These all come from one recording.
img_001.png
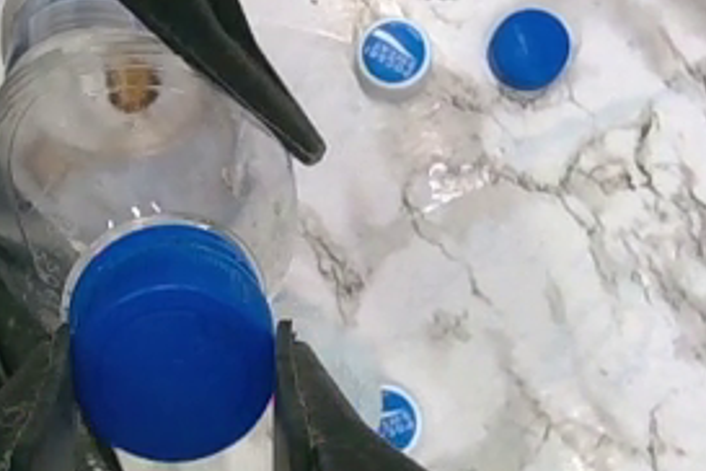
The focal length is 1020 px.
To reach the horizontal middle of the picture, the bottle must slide right.
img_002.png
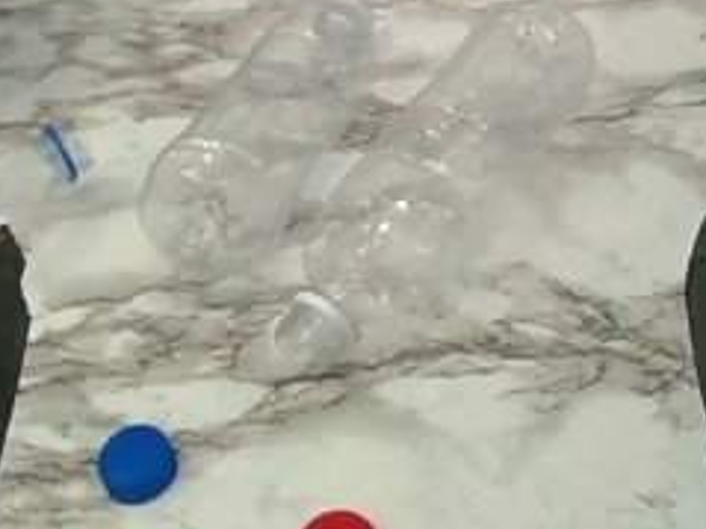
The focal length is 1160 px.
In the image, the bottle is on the left.
